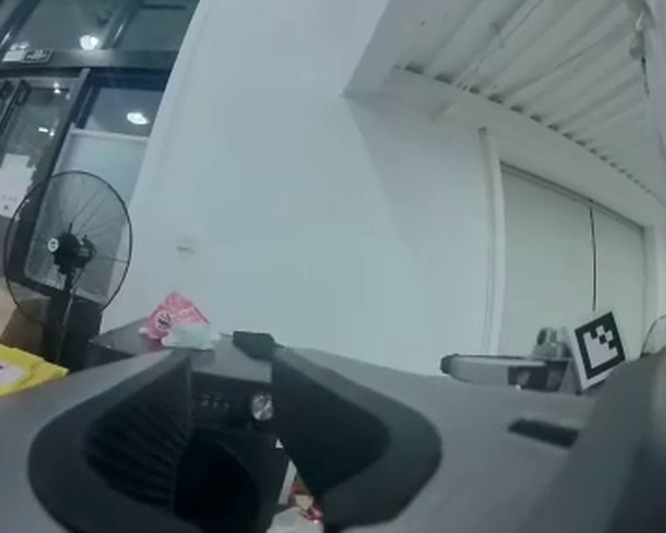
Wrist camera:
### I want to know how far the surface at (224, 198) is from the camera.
~4.7 feet

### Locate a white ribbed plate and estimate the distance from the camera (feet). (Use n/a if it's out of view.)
n/a

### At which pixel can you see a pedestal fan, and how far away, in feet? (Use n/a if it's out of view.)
(65, 252), 2.9 feet

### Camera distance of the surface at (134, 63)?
~4.8 feet

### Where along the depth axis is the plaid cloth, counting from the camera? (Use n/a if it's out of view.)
n/a

